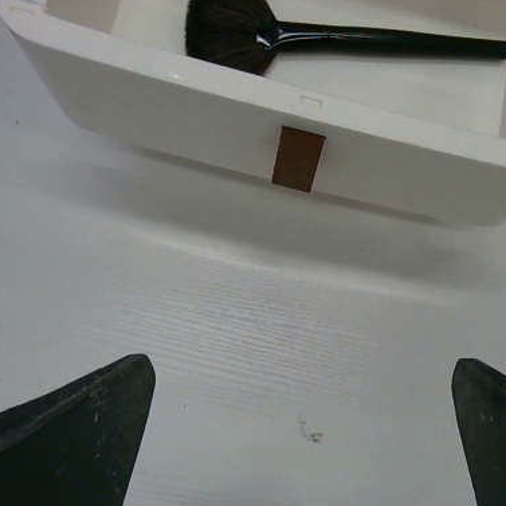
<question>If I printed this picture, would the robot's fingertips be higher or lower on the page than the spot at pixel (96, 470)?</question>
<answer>higher</answer>
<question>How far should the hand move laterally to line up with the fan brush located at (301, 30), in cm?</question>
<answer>left: 0.8cm</answer>
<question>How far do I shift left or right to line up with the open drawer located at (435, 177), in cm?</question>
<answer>right: 6.0cm</answer>
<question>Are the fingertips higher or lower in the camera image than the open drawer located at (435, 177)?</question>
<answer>lower</answer>
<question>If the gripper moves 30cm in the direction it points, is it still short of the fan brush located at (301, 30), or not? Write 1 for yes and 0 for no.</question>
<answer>0</answer>
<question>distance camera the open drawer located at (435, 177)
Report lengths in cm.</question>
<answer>25.5cm</answer>
